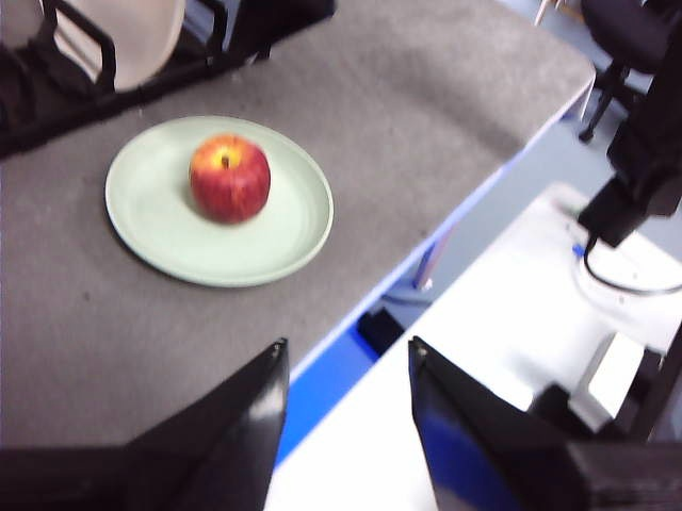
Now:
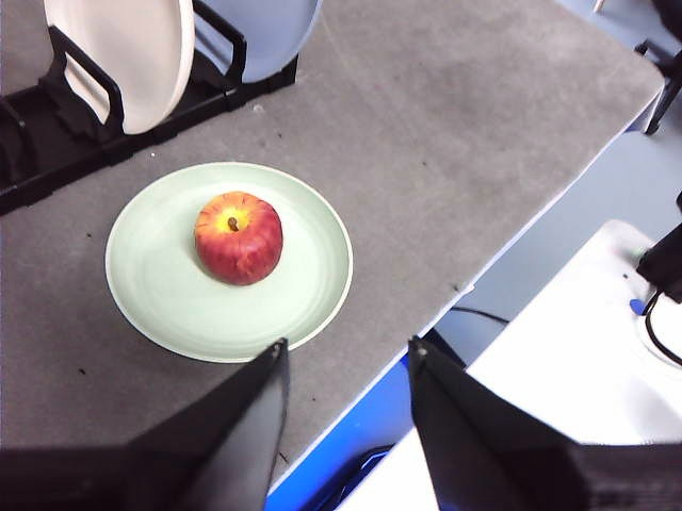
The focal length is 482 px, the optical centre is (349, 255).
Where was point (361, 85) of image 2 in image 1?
[331, 62]
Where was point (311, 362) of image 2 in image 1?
[300, 292]
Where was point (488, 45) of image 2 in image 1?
[442, 34]
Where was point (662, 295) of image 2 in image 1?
[598, 239]
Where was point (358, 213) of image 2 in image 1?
[334, 170]
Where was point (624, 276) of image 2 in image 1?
[567, 226]
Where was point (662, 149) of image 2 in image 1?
[596, 151]
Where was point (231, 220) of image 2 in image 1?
[224, 159]
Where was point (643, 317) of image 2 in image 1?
[583, 258]
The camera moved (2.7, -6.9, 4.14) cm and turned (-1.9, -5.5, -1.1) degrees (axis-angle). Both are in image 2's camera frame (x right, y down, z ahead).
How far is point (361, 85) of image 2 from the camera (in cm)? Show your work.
Match in image 1: (331, 62)
Lens distortion: small
Without the rotation = (331, 62) rotated by (1.9, 5.5, 1.1) degrees = (381, 43)
Disparity in y = 43 - 85 = -42 px
Pixels from centre = 43 - 255 = -212 px
Depth = (focal length * move down - pixels from centre * move ahead) / disparity = (482 * (-6.9) - (-212) * 4.14) / (-42) = (-3325.8 - (-877.68)) / (-42) = -2448.12 / (-42) = 58.3 cm
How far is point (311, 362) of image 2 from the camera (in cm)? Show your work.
Match in image 1: (300, 292)
Lens distortion: small
Without the rotation = (300, 292) rotated by (1.9, 5.5, 1.1) degrees = (346, 275)
Disparity in y = 275 - 362 = -87 px
Pixels from centre = 275 - 255 = 20 px
Depth = (focal length * move down - pixels from centre * move ahead) / disparity = (482 * (-6.9) - 20 * 4.14) / (-87) = (-3325.8 - 82.8) / (-87) = -3408.6 / (-87) = 39.2 cm
